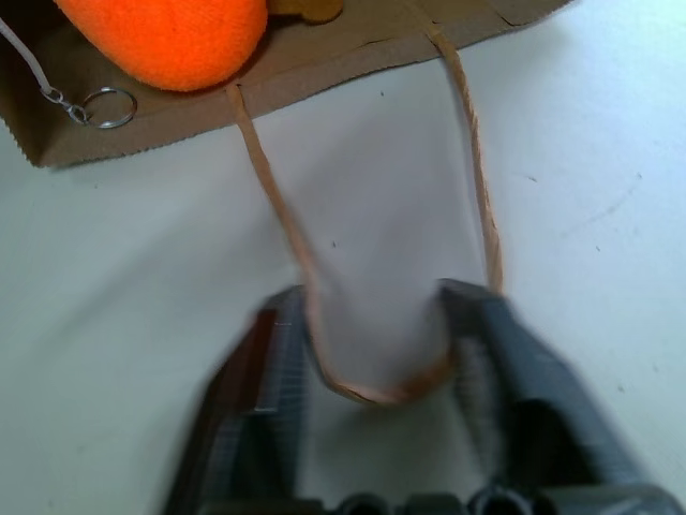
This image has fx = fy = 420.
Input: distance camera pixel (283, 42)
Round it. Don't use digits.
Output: Sixteen centimetres.
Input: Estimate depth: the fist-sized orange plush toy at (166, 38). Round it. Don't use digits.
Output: Thirteen centimetres.
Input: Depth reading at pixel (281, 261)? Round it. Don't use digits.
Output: Twelve centimetres.
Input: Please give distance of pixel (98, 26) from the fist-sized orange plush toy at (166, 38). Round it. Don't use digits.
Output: Two centimetres.
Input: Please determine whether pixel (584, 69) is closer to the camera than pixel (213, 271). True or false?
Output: False.
